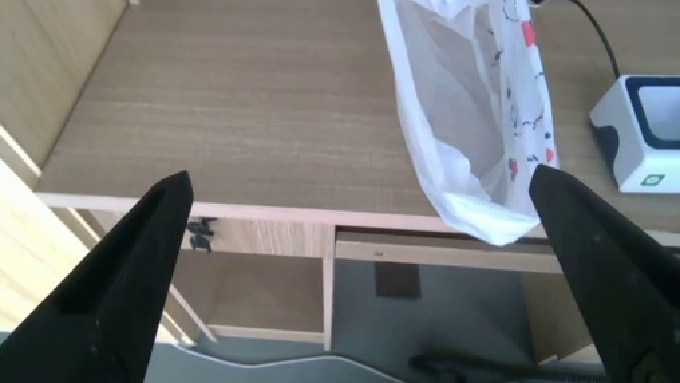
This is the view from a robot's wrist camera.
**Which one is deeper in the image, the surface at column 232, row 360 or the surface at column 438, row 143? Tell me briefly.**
Farther: the surface at column 232, row 360

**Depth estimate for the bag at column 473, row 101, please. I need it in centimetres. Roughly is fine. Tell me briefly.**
Close to 52 centimetres.

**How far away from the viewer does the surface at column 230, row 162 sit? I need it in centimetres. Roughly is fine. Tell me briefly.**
Looks like 47 centimetres.

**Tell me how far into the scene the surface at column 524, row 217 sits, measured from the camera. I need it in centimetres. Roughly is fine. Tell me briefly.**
Somewhere near 39 centimetres.

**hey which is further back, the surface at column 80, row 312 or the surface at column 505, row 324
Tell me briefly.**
It would be the surface at column 505, row 324.

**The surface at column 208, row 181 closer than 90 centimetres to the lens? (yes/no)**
Yes

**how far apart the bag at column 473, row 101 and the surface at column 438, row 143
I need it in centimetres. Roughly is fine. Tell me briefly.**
Around 13 centimetres, point to point.

